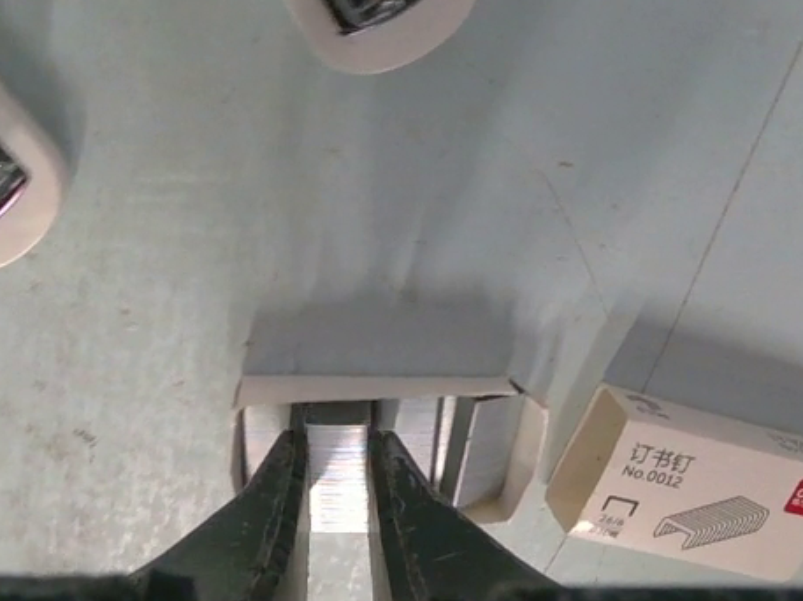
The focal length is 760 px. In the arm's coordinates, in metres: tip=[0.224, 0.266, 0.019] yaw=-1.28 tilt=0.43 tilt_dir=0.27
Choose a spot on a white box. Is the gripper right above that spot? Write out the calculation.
White box: at (694, 487)
Going straight down, the gripper lands at: (338, 445)
Offset right in the picture: about 0.071 m
Offset up in the picture: about -0.010 m
Picture right, in the arm's axes = (cos(yaw), sin(yaw)) = (cos(-1.28), sin(-1.28)) = (0.287, -0.958)
Picture up, in the arm's axes = (-sin(yaw), cos(yaw)) = (0.958, 0.287)
Move = offset right * picture right + offset up * picture up = 0.071 * (0.287, -0.958) + (-0.010) * (0.958, 0.287) = (0.011, -0.071) m
Target = tip + move = (0.224, 0.266) + (0.011, -0.071) = (0.235, 0.195) m
Length of the move = sqrt(0.011^2 + (-0.071)^2) = 0.072 m
Lined up (within 0.02 m)? 0.072 >= 0.02, so no
